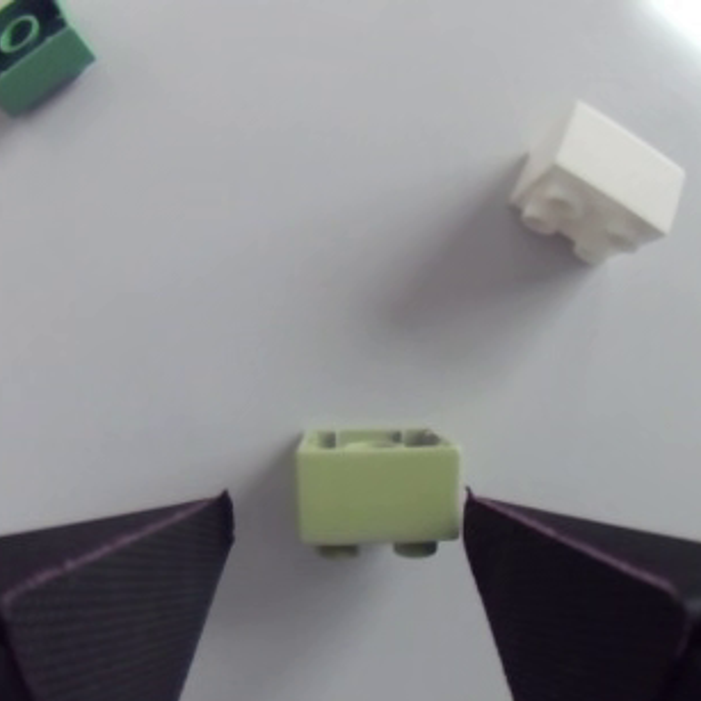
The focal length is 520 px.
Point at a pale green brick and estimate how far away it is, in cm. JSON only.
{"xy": [380, 485], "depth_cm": 9.6}
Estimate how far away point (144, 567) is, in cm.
6.9
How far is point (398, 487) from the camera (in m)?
0.10
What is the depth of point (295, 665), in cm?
12.8
